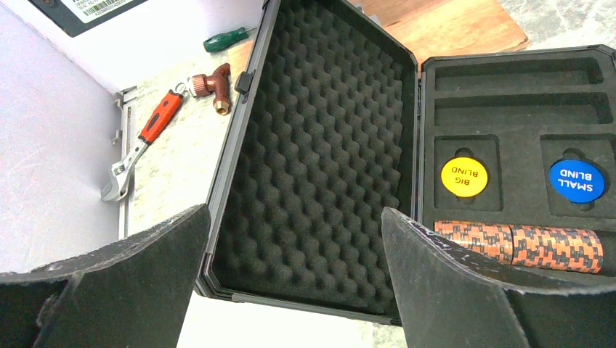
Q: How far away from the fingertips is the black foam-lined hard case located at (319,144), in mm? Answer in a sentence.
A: The distance separating the black foam-lined hard case located at (319,144) from the fingertips is 158 millimeters.
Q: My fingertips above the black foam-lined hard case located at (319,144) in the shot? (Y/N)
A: N.
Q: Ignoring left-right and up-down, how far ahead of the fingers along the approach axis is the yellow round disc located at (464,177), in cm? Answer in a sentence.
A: Counting only the direction the gripper points, the yellow round disc located at (464,177) is ahead of the jaw tips by 14 centimeters.
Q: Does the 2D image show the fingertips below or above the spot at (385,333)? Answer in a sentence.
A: The fingertips appear above the spot at (385,333) in the 2D image.
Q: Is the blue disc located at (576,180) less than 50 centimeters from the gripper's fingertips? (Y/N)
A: Y
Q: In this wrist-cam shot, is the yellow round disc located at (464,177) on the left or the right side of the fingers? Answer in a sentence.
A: To reach the yellow round disc located at (464,177), the hand has to go right.
